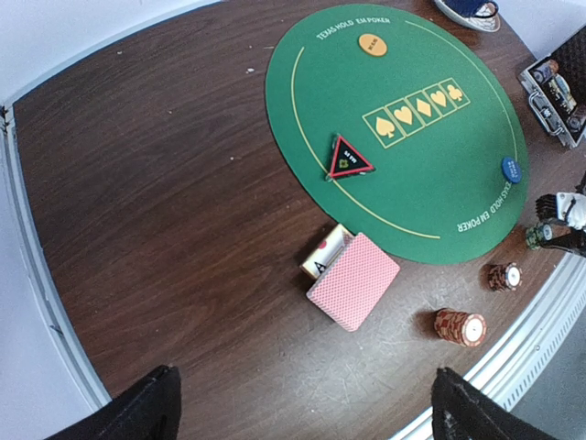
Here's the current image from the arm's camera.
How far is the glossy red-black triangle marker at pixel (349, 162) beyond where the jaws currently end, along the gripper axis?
Around 12.4 in forward.
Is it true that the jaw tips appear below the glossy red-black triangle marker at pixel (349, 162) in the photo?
Yes.
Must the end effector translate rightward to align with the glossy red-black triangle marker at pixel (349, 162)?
Yes
